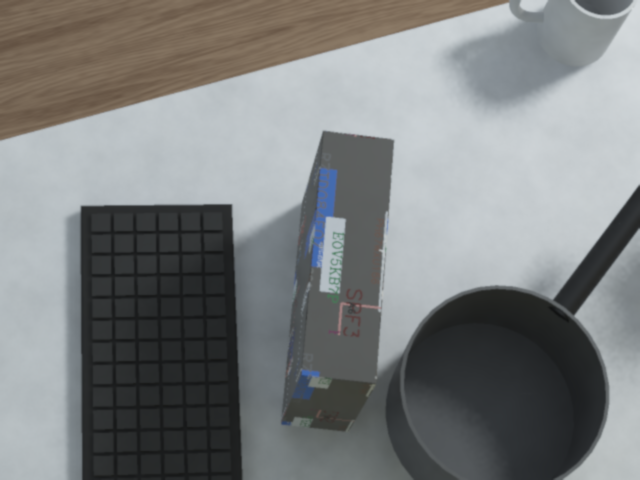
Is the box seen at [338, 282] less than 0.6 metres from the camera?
no
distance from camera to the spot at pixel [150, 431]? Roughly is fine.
1.4 metres
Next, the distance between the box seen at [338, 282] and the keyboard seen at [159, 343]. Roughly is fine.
0.2 metres
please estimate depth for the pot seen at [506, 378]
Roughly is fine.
1.4 metres
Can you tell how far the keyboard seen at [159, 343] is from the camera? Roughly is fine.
1.4 metres
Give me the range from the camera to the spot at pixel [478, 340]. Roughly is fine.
1.4 metres
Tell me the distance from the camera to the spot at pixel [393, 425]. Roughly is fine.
1.4 metres
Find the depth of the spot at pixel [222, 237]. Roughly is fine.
1.4 metres
